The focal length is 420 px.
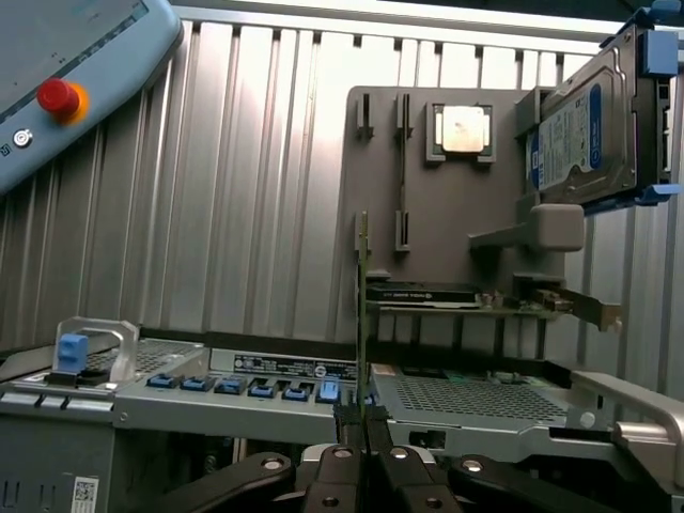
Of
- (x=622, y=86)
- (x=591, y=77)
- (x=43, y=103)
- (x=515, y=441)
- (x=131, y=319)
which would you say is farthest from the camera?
(x=131, y=319)

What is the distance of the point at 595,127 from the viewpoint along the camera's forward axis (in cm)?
28.2

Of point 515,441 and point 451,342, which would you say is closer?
point 515,441

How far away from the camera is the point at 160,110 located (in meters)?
0.41

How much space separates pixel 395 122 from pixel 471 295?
0.18 metres

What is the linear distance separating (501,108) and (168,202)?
1.087 ft

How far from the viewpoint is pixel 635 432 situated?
0.24 metres

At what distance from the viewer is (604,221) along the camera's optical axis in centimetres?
40.5

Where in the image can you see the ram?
(363, 290)

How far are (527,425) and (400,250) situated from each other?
0.18 metres

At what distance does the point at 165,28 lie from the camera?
36.8 cm

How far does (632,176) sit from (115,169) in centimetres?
42.3

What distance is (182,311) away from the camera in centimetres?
39.9

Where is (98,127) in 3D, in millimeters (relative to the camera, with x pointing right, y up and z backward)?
(-235, 130, -405)

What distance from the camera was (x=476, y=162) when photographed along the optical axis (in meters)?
0.39

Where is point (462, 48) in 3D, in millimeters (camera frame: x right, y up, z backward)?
(119, 209, -410)

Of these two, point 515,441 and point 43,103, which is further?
point 43,103

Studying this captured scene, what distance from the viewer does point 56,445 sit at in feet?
0.76
